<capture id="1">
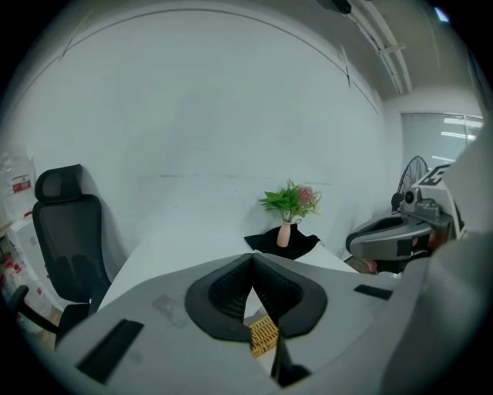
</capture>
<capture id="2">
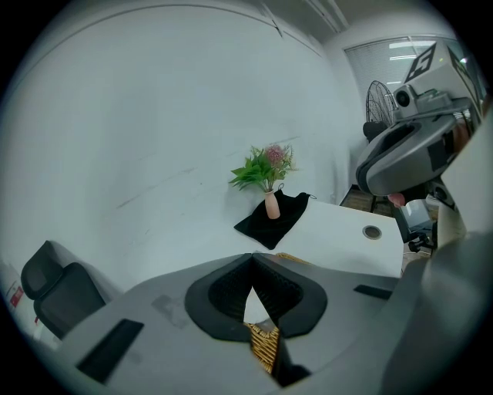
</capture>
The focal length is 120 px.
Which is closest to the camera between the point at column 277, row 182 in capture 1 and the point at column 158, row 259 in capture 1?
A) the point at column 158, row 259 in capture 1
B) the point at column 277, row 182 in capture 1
A)
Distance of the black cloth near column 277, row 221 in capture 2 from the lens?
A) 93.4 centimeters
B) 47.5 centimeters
B)
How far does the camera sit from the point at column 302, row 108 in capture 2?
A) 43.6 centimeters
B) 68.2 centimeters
B)
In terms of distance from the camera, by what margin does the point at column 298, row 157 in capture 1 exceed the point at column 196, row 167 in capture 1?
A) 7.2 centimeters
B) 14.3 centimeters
B)
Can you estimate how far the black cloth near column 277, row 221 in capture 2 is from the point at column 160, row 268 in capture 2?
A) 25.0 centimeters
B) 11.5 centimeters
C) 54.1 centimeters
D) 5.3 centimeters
C)
